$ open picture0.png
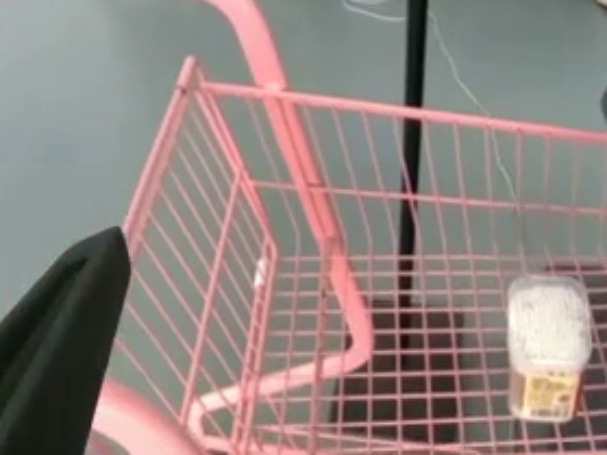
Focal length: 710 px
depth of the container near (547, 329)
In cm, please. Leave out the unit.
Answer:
51
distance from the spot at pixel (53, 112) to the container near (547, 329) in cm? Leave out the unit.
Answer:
165
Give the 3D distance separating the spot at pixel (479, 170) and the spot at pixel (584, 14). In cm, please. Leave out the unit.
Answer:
84
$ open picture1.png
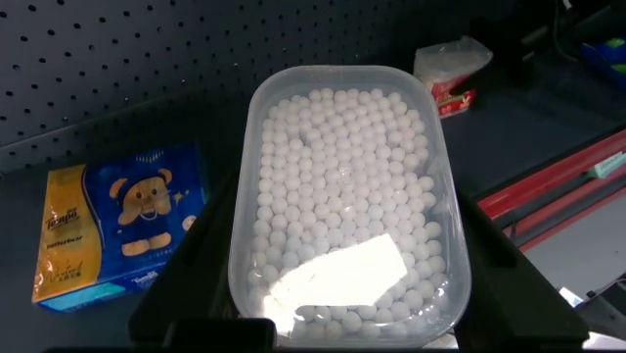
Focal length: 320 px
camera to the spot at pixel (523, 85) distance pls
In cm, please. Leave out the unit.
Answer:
51
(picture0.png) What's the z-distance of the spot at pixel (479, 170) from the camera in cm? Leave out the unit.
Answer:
167
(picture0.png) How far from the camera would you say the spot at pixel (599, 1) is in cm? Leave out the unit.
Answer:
218
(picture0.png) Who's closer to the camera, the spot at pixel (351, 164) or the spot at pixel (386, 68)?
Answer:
spot at pixel (351, 164)
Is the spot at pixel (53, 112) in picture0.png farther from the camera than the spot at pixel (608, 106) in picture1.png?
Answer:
Yes
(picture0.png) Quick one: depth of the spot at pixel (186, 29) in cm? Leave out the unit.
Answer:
220
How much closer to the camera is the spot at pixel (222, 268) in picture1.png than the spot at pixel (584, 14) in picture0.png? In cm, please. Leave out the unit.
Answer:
208
